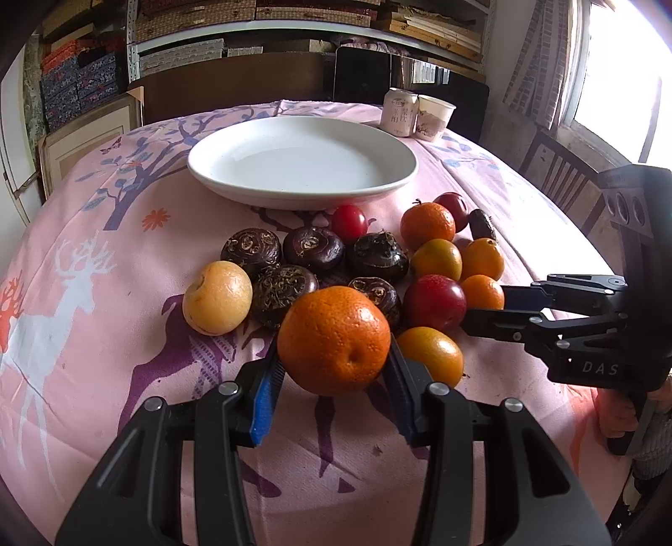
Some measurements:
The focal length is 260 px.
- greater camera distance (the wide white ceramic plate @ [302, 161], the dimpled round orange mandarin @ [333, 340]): the wide white ceramic plate
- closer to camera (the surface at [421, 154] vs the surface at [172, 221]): the surface at [172, 221]
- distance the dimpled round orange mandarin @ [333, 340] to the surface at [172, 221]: 20.0 cm
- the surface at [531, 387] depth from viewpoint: 12.5 cm
